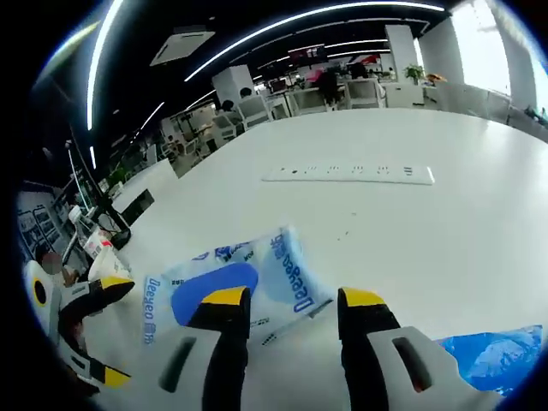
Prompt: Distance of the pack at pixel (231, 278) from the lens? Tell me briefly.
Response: 6.5in.

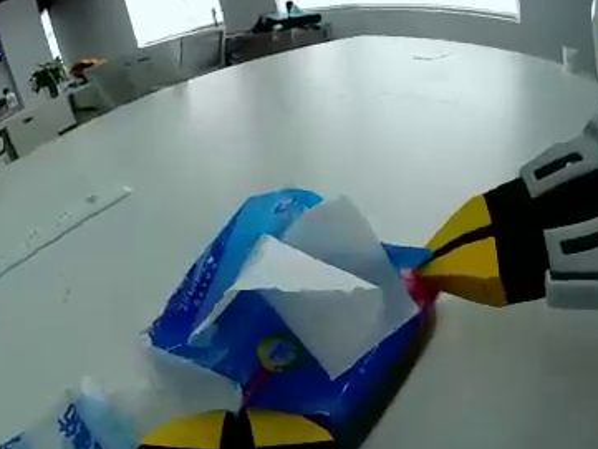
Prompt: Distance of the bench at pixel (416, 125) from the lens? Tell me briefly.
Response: 17.1in.

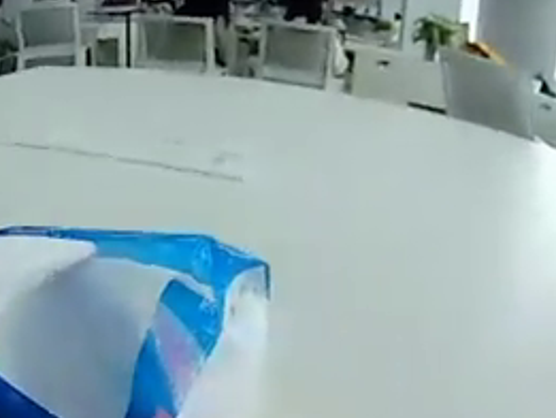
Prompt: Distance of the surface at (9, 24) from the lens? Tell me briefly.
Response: 104.4in.

